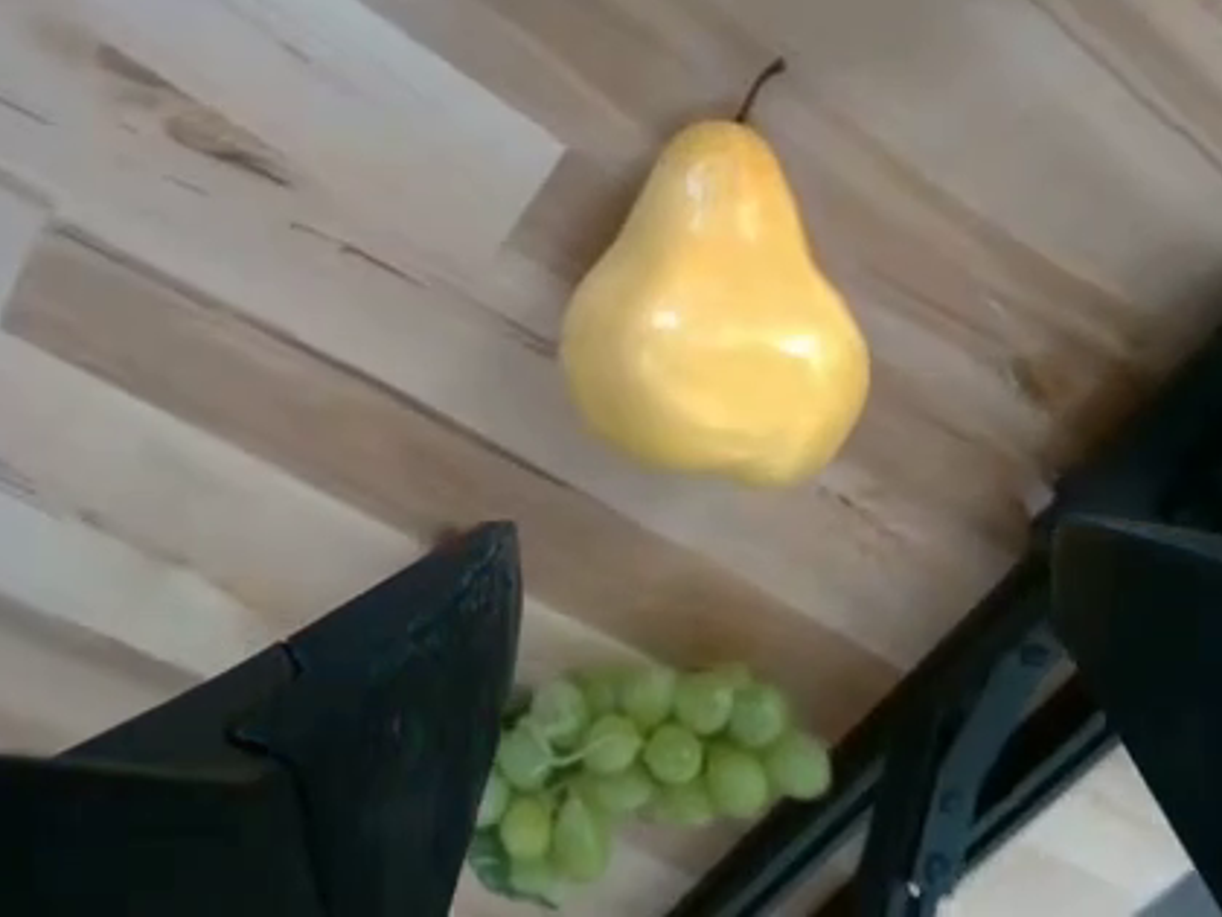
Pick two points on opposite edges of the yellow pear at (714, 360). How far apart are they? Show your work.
Physical size ~ 8.1 cm
Opposite edges: (656, 164), (751, 482)
Size in pixels = sqrt((751 - 656)**2 + (482 - 164)**2) = 332 px
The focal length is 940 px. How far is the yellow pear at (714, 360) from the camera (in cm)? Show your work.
Depth = focal length * physical size / size in pixels = 940 * 8.1 / 332 = 22.9 cm
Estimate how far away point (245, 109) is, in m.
0.240
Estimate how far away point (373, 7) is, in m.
0.233
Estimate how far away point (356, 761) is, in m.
0.068
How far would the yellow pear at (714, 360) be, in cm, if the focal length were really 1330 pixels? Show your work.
Depth = focal length * physical size / size in pixels = 1330 * 8.1 / 332 = 32.4 cm
